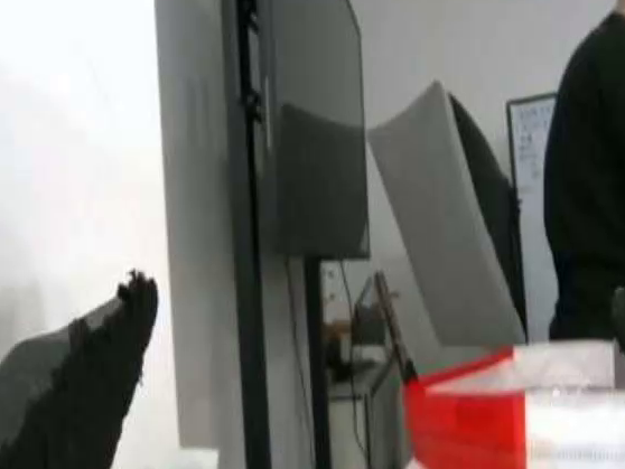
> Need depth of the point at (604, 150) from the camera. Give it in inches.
Roughly 45.1 in.
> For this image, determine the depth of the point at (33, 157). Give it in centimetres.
It's 102.8 cm away.
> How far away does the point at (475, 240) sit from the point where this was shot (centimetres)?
172.4 cm or so.
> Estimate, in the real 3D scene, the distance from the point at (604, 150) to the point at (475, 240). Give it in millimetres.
About 607 mm.
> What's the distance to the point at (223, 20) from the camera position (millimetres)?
Its depth is about 1045 mm.
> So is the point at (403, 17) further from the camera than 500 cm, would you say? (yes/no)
no
